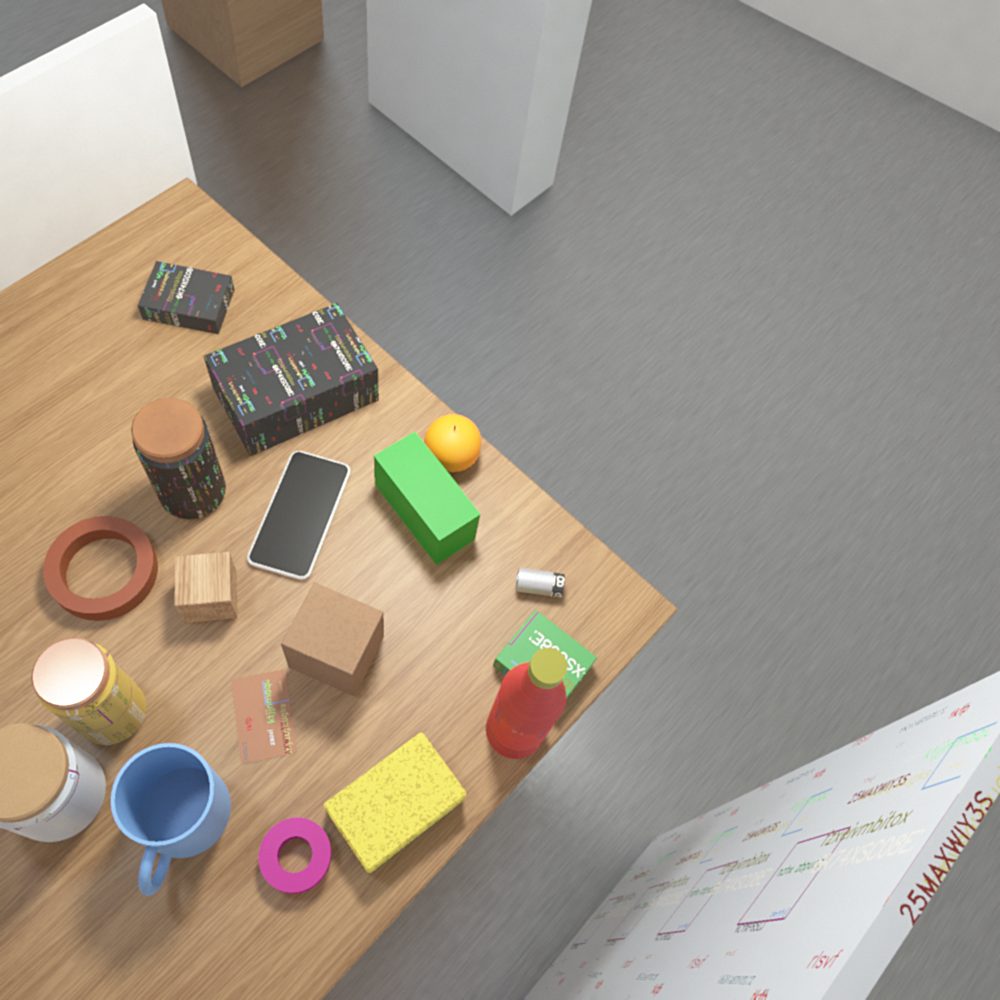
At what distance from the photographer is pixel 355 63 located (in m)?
2.50

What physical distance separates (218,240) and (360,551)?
1.518 ft

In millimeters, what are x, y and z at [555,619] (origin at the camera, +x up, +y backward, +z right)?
(-129, -1035, 60)

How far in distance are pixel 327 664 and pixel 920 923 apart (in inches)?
53.38

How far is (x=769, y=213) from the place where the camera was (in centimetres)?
242.2

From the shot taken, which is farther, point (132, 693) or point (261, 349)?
point (261, 349)

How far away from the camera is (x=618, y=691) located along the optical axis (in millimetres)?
1837

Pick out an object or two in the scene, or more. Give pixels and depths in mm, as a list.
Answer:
- block [205,587]: 954 mm
- battery [540,582]: 1024 mm

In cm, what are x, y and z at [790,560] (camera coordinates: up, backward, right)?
(-12.6, -199.9, 60.5)

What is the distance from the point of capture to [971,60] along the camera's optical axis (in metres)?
2.55

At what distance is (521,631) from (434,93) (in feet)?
5.41

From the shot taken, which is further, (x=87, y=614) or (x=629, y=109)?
(x=629, y=109)

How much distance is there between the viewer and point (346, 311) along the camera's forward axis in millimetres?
2154

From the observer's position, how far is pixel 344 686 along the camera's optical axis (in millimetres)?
954

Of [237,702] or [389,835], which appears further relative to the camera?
[237,702]

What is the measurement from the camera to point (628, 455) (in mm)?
2068

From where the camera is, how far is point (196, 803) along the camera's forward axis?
2.989 feet

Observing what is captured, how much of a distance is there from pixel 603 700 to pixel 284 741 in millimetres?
980
